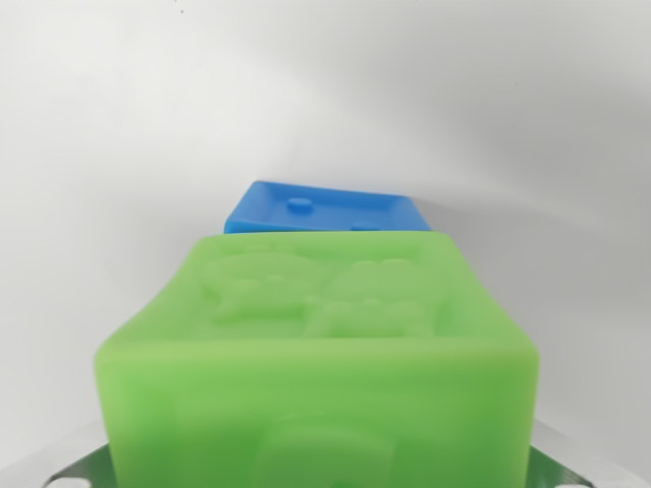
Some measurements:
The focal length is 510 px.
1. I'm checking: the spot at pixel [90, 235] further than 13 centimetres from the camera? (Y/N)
Y
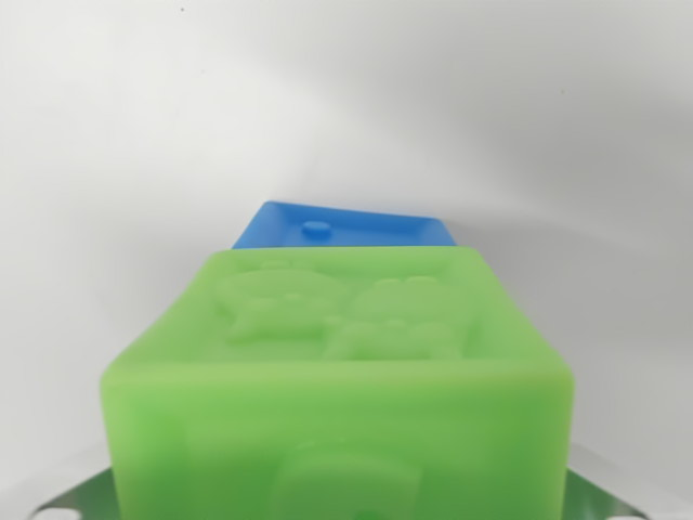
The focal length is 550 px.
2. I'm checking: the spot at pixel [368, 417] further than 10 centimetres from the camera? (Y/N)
N
